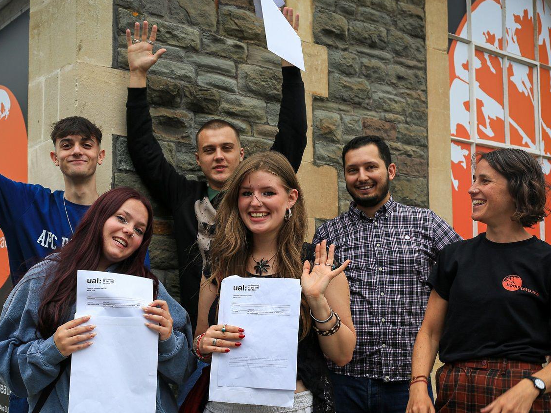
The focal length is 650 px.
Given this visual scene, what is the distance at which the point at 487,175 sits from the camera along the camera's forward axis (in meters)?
2.51

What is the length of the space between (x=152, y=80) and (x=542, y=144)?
4291 mm

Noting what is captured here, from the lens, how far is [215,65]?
409 centimetres

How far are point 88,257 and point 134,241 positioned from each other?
17 centimetres

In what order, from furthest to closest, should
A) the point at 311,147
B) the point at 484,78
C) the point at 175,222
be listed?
the point at 484,78 > the point at 311,147 > the point at 175,222

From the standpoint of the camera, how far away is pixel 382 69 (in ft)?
16.6

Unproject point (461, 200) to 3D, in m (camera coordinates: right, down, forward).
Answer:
(1.59, -0.05, 5.68)

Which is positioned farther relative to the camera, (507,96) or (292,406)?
(507,96)

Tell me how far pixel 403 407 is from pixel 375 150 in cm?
126

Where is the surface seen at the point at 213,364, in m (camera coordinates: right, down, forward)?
(-0.22, 0.55, 2.27)

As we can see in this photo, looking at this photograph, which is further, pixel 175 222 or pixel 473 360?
pixel 175 222

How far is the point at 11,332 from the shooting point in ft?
7.21

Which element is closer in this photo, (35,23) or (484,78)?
(35,23)

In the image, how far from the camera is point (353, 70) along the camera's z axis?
16.0 feet

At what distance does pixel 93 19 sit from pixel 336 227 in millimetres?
1763

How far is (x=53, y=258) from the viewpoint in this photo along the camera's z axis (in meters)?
2.31

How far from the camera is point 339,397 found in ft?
10.4

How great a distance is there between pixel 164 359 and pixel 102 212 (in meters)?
0.57

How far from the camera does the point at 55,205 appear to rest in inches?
119

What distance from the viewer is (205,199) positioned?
336 centimetres

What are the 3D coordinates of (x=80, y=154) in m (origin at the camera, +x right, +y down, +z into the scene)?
(-0.89, -0.24, 2.95)

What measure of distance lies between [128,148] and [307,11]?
1812mm

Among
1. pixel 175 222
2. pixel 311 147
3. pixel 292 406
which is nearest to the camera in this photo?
pixel 292 406
